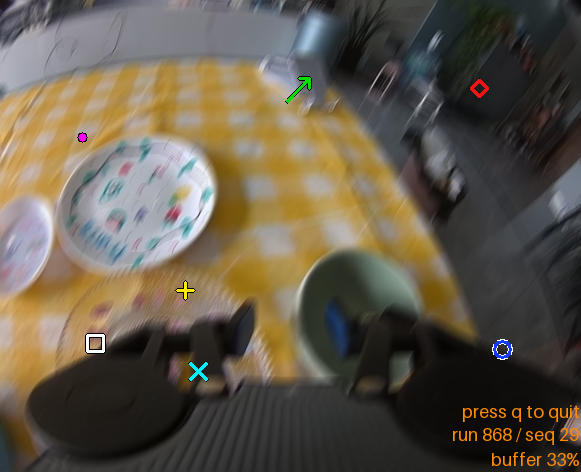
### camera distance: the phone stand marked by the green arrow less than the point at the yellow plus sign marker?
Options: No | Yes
No

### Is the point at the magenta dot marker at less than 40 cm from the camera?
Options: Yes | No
Yes

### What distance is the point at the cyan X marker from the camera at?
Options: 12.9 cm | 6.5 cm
6.5 cm

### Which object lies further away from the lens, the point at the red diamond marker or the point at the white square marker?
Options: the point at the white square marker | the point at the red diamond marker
the point at the red diamond marker

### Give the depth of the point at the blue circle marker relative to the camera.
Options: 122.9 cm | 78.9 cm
78.9 cm

